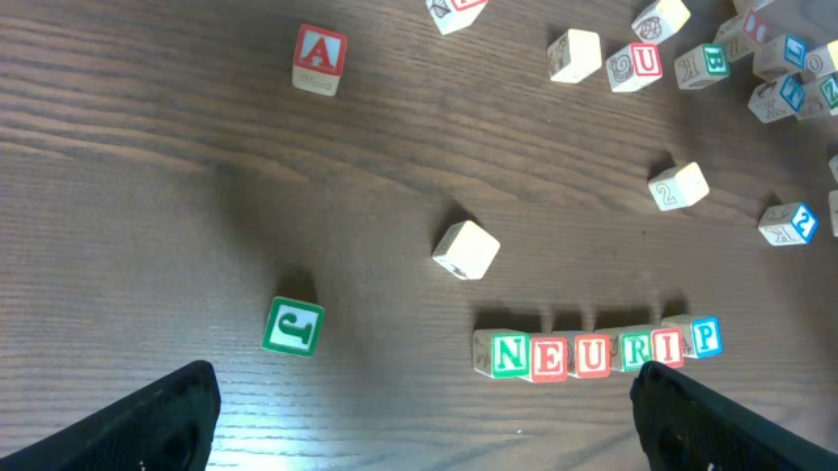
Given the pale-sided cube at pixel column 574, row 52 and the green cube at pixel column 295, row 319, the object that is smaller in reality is the green cube.
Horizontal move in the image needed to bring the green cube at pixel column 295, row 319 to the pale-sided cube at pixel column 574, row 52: right.
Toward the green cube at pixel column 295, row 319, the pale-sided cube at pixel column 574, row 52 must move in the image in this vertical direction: down.
